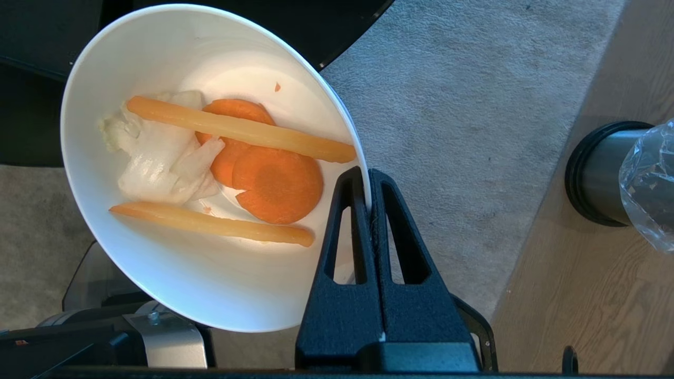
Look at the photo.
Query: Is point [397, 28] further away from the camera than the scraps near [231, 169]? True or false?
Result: True.
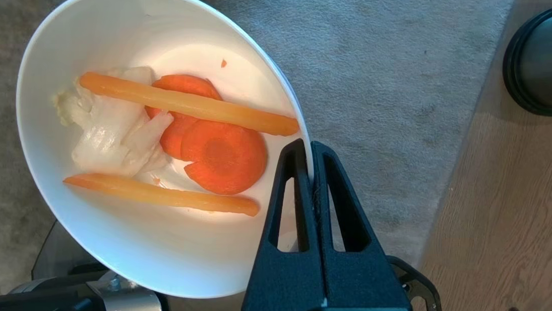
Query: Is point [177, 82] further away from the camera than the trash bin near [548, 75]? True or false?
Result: False.
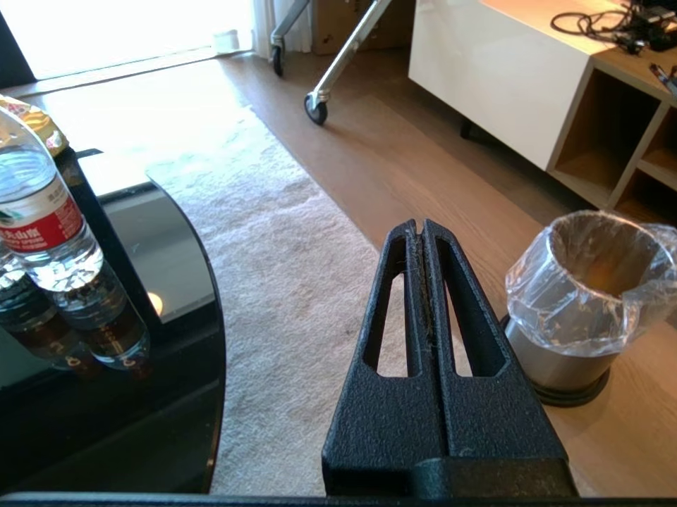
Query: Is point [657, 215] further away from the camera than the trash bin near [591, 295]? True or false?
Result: True.
